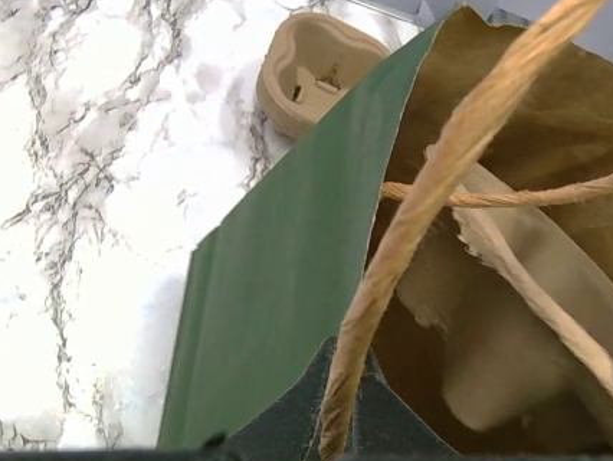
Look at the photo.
Q: Please tell me the depth of pixel column 133, row 66 as seen from the camera. Answer in centimeters. No need to be exact.
A: 47
Q: Pixel column 7, row 42 is how far from the camera, in centimeters? No need to be exact.
A: 44
Q: How far does the camera sit from pixel column 112, row 385, in centimeters? No need to be exact.
A: 37
Q: Depth estimate for pixel column 262, row 127, please. Answer in centimeters. No need to be exact.
A: 48
Q: From where this photo was taken, how far away is pixel column 0, row 51, in centimeters? No need to be exact.
A: 44
Q: Between pixel column 7, row 42 and pixel column 133, row 66, what's the distance, in centimeters? No need to be exact.
A: 8
Q: In this picture, how far from the camera is pixel column 59, row 98, in centimeters? No need to be exact.
A: 44
